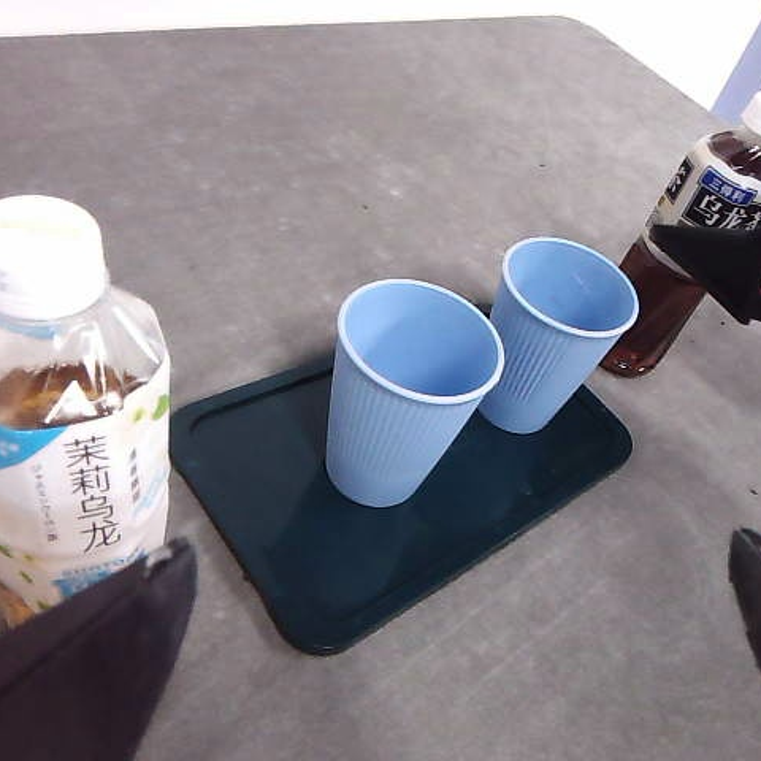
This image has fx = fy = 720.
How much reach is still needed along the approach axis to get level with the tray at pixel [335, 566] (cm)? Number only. 21.3
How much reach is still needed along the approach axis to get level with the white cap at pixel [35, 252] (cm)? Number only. 7.3
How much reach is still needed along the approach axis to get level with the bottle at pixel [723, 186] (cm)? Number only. 35.0
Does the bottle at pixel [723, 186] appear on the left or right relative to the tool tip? right
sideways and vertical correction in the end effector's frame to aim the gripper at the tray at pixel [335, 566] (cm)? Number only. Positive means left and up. [6.9, -15.1]
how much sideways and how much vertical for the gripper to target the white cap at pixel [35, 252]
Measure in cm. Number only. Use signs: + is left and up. [10.7, 3.8]
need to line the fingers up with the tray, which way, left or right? left
